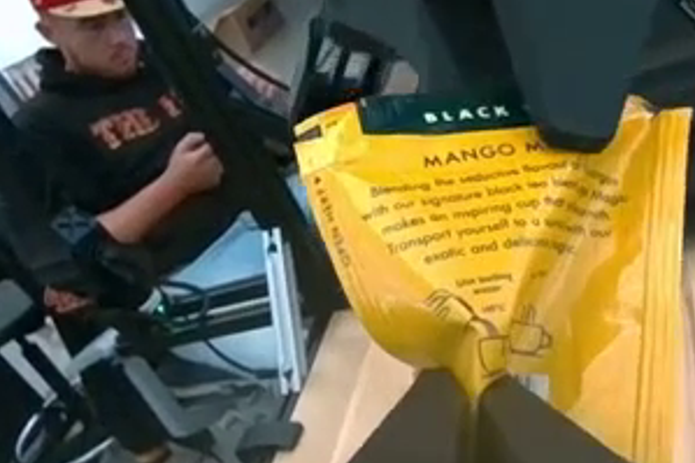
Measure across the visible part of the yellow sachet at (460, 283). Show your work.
Physical size ~ 5.5 cm
Edge pixels: (341, 279), (680, 292)
Apparent size = sqrt((680 - 341)**2 + (292 - 279)**2) = 339 px
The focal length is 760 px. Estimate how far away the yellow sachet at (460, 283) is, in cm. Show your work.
Depth = focal length * physical size / apparent size = 760 * 5.5 / 339 = 12.3 cm
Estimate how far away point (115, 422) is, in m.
1.628
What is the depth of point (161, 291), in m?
0.849
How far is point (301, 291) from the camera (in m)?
0.730
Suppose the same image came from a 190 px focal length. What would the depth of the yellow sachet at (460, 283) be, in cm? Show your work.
Depth = focal length * physical size / apparent size = 190 * 5.5 / 339 = 3.1 cm
